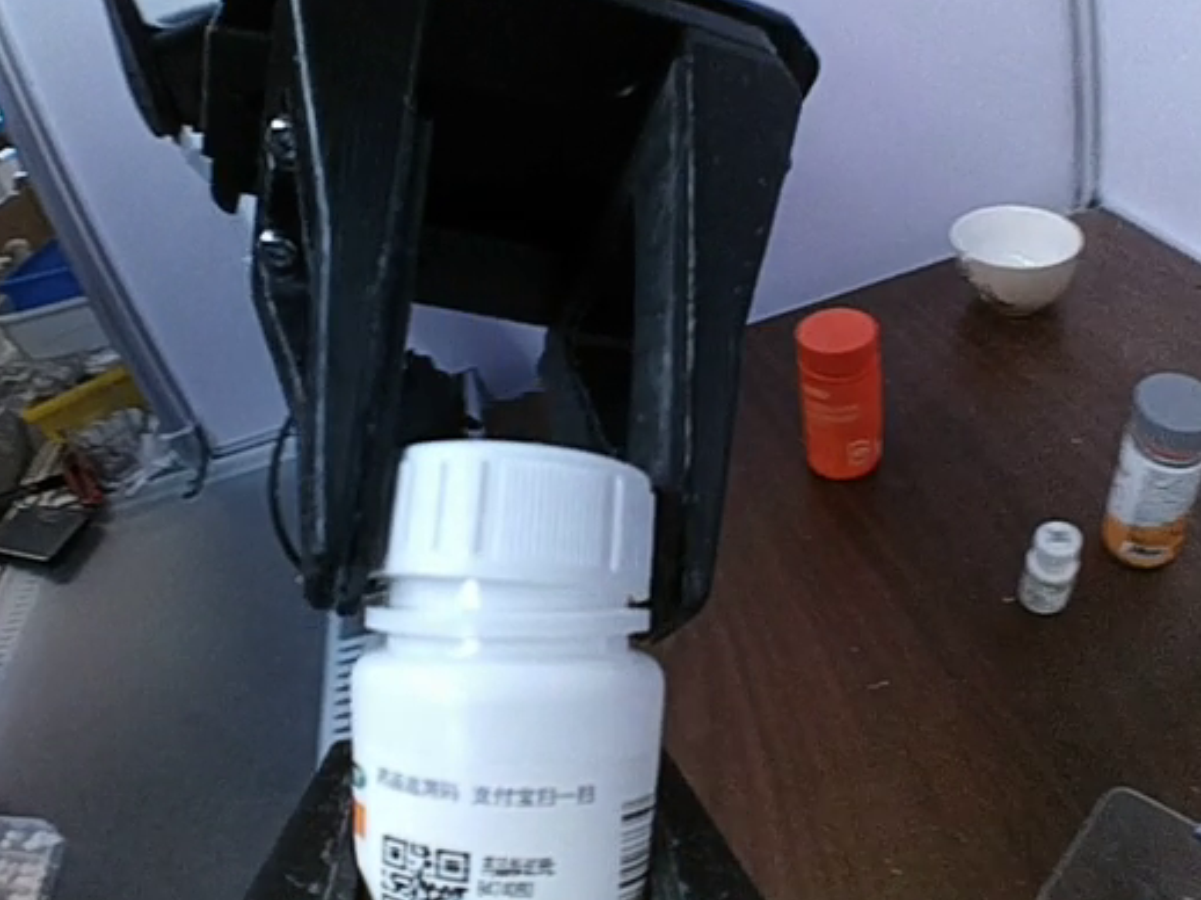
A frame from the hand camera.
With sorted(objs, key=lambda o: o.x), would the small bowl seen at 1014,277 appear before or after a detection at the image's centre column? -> After.
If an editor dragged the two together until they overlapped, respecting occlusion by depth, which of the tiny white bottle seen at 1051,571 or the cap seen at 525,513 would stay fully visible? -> The cap.
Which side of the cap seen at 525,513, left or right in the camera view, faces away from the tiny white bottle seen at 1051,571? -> Left.
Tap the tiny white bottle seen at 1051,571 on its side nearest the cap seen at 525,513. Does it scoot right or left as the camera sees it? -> Right.
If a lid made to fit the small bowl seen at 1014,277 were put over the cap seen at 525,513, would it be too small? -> No.
